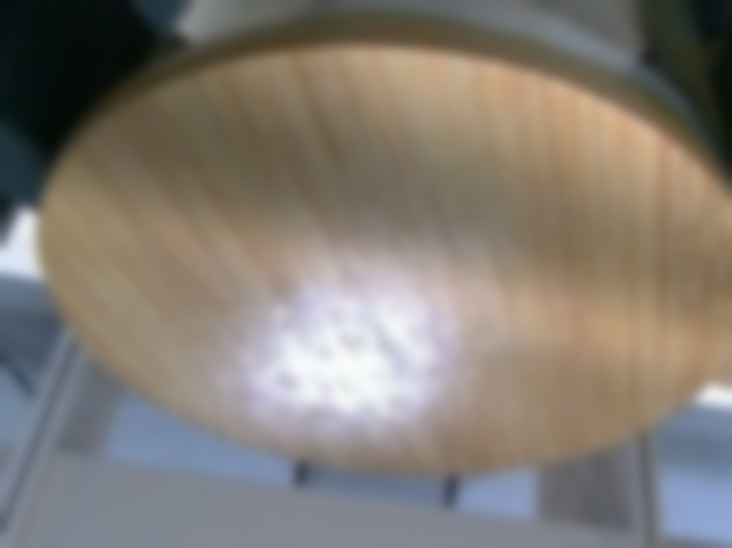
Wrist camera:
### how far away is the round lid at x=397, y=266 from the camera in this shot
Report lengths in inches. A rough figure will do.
2

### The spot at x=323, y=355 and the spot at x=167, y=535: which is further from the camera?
spot at x=167, y=535

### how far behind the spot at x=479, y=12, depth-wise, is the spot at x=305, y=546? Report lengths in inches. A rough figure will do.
55

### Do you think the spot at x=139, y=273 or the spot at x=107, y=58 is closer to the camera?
spot at x=139, y=273

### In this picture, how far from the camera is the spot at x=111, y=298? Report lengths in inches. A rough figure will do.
3

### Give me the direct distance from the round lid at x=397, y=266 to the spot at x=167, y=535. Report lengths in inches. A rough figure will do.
59

